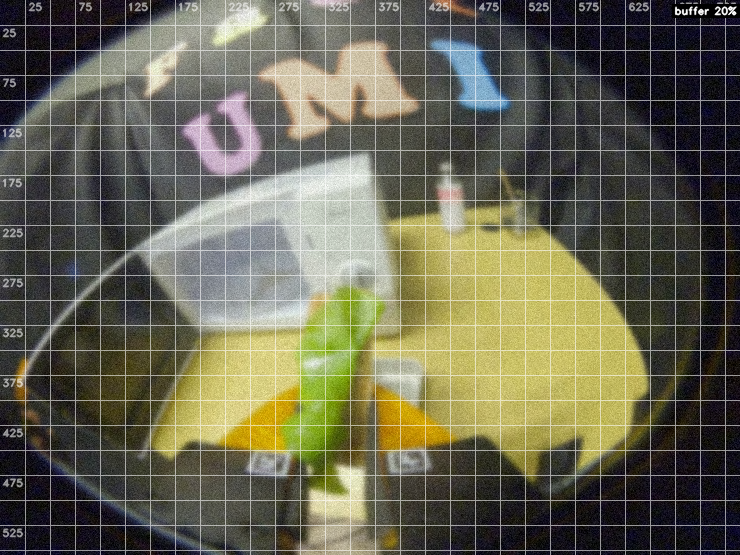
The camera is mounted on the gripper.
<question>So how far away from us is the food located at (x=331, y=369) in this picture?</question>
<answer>Roughly 3.9 in.</answer>
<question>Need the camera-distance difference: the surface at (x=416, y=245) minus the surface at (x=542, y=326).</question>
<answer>Depth difference is 11.2 in.</answer>
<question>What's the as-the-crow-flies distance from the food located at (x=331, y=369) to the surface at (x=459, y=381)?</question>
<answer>About 9.5 in apart.</answer>
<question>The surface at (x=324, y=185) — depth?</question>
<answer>That's 8.9 in.</answer>
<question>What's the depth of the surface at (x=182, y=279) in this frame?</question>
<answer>14.8 in from the camera.</answer>
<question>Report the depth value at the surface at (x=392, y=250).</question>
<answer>Roughly 11.8 in from the viewpoint.</answer>
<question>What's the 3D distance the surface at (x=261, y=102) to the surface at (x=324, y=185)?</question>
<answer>Looks like 22.4 in.</answer>
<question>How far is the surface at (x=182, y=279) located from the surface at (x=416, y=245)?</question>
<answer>About 20.8 in apart.</answer>
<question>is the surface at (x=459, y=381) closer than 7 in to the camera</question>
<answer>No.</answer>
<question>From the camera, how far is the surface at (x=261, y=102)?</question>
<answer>Roughly 18.6 in from the viewpoint.</answer>
